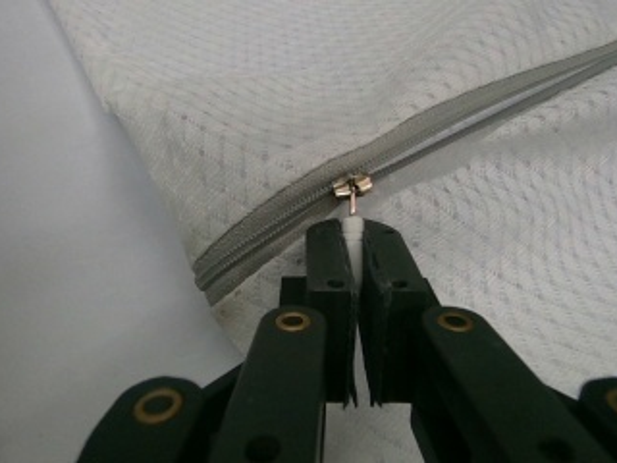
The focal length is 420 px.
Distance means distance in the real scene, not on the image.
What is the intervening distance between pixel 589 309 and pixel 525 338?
2.7cm

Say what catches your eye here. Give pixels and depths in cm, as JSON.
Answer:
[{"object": "metal slider", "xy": [351, 184], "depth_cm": 11.4}]

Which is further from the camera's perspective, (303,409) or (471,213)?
(471,213)

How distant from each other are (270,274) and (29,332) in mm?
72

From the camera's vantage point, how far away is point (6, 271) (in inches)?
5.03

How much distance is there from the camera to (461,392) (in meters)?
0.057

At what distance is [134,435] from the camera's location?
0.171ft

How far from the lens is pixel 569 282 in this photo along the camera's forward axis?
0.133 meters

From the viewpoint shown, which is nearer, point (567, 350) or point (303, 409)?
point (303, 409)

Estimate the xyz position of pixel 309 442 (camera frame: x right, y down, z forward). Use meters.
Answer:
(0.000, 0.024, 0.048)

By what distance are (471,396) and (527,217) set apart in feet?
0.361

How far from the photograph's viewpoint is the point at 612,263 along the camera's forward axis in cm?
14.1

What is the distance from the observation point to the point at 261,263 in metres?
0.111

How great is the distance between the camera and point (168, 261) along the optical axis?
0.133 metres

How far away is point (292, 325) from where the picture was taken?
72 millimetres

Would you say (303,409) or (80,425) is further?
(80,425)

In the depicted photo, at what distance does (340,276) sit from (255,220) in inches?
1.21

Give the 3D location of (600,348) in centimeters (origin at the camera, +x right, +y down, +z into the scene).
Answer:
(8.0, 3.2, 11.5)
